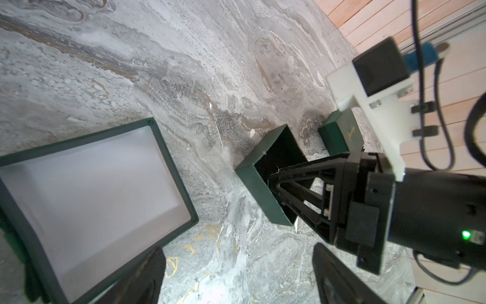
1. Distance of the green box at (340, 131) from the lens?
a. 7.7 centimeters b. 14.9 centimeters c. 28.9 centimeters
c
2. Give me the side offset to the green box at (340, 131), measured from the fingertips.
a. 17.3 centimeters to the left b. 17.3 centimeters to the right
b
